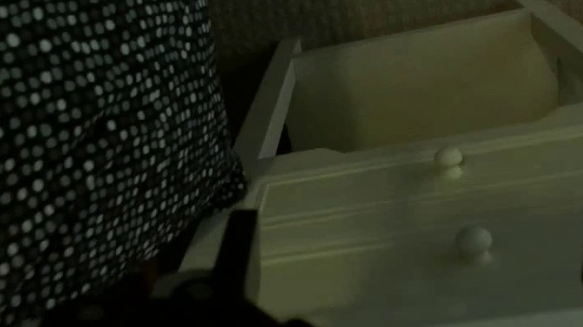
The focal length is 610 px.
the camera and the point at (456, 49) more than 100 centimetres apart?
no
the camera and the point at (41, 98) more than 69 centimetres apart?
no
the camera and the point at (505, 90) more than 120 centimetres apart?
no
